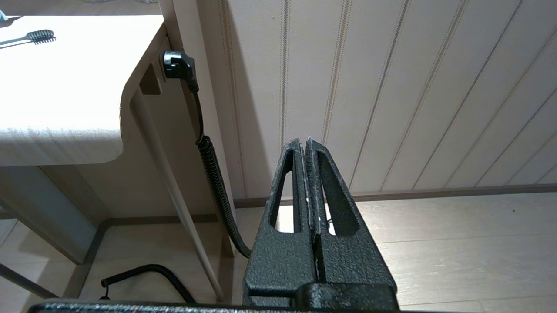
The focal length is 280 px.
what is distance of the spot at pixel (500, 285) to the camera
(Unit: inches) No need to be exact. About 36 in.
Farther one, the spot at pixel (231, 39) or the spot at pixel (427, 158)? The spot at pixel (427, 158).
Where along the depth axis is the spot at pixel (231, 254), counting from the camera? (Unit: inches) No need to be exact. About 42 in.
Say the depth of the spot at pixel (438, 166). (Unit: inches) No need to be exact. About 39 in.
